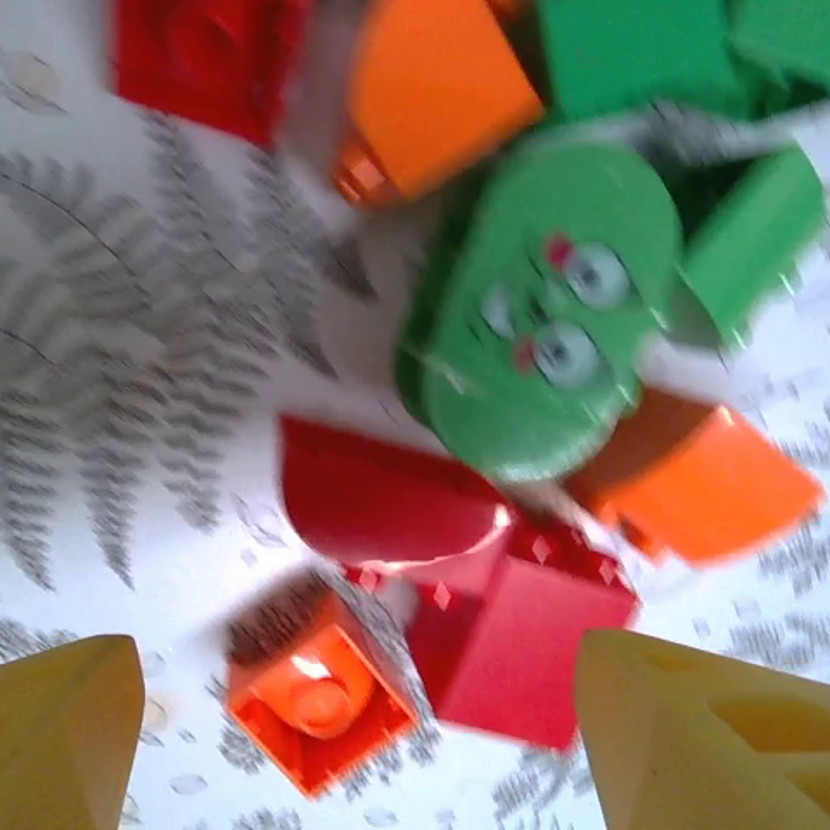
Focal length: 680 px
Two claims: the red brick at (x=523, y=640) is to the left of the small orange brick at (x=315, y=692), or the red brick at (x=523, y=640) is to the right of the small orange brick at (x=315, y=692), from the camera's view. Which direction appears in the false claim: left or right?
left

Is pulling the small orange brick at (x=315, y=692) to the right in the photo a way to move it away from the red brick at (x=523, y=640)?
no

